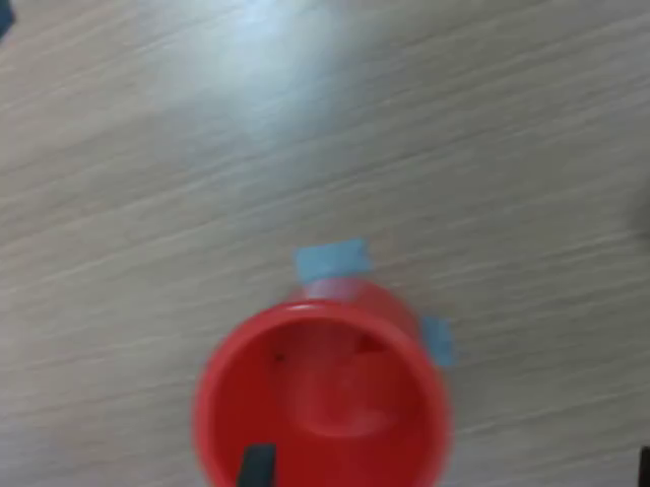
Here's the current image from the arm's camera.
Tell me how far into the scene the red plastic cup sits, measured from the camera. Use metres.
0.295
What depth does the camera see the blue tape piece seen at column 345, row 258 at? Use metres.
0.290
